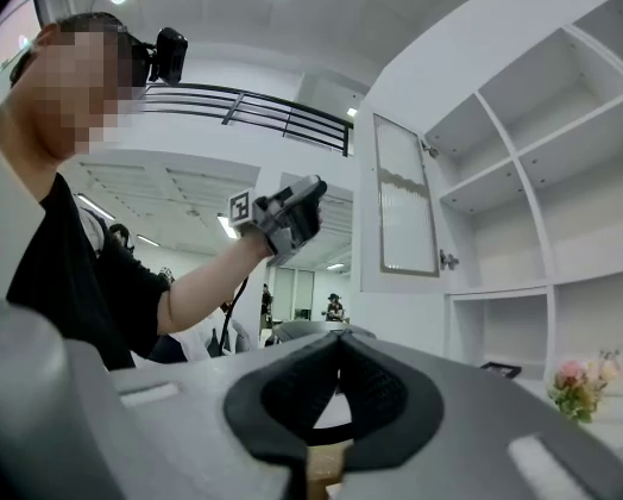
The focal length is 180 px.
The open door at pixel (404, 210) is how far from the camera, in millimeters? 458
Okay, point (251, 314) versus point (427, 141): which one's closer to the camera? point (427, 141)
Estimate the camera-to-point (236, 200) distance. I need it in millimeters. 339
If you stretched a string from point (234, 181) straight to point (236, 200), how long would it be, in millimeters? 2358
